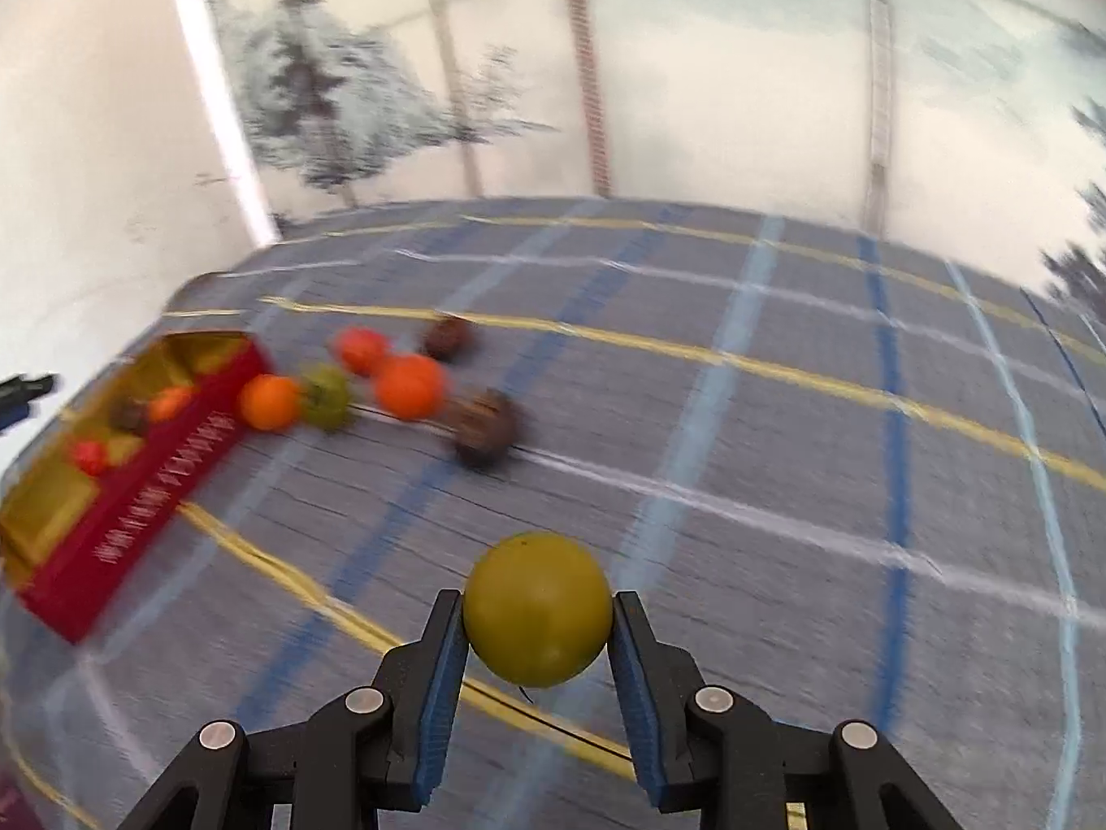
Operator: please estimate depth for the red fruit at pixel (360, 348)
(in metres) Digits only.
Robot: 0.300
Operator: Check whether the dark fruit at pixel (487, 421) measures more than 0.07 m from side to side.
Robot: No.
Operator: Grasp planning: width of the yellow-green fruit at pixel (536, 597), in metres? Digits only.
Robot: 0.031
